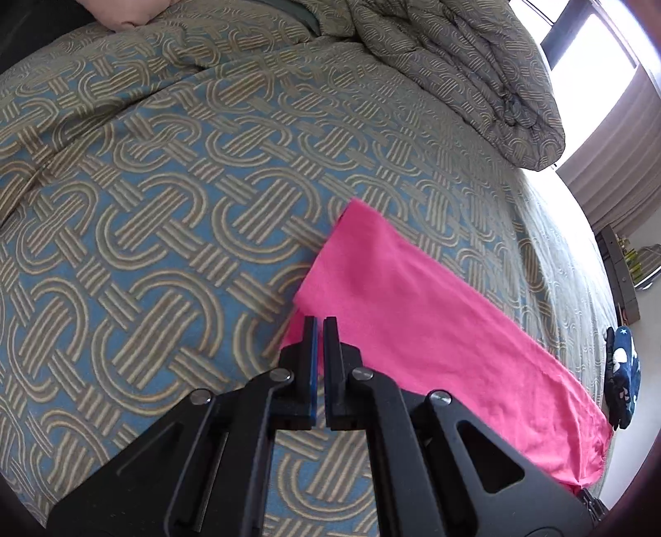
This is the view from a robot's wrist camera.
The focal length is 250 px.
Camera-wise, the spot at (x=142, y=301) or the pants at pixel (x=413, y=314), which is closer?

The spot at (x=142, y=301).

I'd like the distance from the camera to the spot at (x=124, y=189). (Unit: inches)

5.7 in.

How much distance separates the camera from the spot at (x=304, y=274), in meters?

0.164 m.

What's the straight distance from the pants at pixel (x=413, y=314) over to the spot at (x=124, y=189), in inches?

9.0 in.

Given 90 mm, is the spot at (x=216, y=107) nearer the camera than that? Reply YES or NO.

NO.

